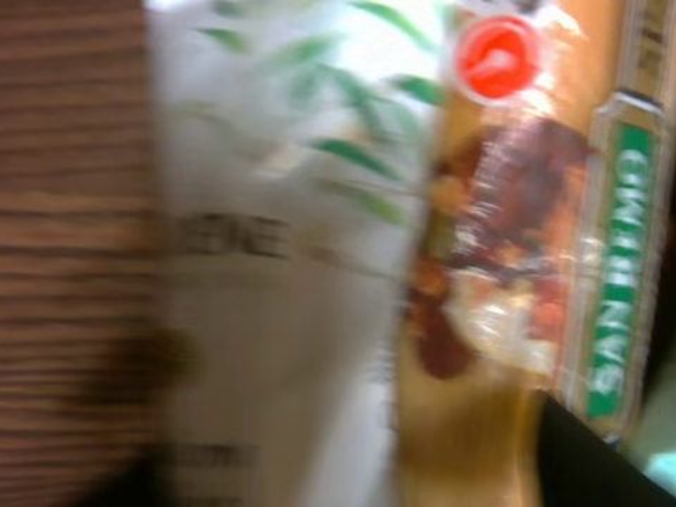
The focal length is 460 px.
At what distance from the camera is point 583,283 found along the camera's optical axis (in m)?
0.099

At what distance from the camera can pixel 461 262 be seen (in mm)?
96

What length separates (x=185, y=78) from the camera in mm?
115

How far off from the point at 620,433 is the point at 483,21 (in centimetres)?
9.8

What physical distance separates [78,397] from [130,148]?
6.6 cm

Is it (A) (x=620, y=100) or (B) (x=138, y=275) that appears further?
(B) (x=138, y=275)

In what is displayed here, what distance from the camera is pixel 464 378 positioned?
9.6 cm

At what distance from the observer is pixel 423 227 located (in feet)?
0.320

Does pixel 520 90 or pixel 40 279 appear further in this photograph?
pixel 40 279

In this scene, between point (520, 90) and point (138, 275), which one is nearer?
point (520, 90)

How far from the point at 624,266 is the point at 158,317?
11.7 centimetres

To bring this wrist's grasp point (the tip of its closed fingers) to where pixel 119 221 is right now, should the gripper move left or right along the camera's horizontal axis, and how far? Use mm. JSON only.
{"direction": "left", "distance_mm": 64}

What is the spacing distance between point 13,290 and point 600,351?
0.144 meters

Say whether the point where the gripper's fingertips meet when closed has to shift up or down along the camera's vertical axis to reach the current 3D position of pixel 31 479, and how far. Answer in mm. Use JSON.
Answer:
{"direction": "down", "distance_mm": 24}

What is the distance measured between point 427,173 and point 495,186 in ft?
0.048

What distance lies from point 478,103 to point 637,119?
40 millimetres

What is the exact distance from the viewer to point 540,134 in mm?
95

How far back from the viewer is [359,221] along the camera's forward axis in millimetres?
101

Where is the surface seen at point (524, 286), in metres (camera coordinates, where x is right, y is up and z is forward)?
(0.041, -0.007, 0.096)

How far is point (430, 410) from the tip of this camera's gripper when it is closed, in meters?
0.013

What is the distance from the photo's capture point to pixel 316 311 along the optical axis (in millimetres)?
101

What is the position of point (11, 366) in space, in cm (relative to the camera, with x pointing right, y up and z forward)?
(-8.2, -2.9, 12.3)

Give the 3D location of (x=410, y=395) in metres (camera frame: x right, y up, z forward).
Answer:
(0.016, -0.031, 0.099)

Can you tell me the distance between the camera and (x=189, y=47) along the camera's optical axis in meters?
0.115

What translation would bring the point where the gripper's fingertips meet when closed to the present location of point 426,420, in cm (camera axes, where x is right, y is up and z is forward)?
(1.2, -0.2, 0.4)
